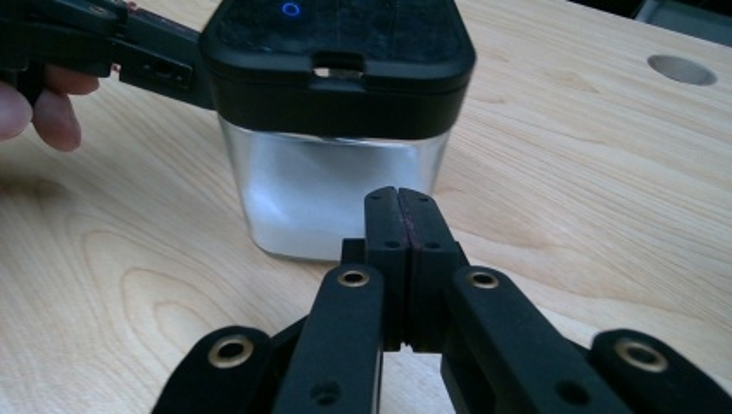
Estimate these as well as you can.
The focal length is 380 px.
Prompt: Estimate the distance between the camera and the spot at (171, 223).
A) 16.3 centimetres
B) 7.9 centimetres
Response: A

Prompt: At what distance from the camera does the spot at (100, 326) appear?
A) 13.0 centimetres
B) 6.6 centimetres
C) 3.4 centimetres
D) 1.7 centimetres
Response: A

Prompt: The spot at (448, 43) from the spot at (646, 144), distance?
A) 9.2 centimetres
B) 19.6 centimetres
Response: B

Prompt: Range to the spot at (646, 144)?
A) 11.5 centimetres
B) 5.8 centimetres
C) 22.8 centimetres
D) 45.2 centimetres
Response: C

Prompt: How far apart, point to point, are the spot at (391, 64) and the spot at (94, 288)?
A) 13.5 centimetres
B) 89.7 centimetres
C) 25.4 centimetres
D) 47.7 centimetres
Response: A

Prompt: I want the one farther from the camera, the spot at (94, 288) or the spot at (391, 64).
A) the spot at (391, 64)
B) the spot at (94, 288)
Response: B

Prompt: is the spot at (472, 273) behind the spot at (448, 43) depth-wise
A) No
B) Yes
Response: A

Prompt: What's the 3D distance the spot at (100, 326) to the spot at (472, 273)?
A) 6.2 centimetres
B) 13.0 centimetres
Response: B

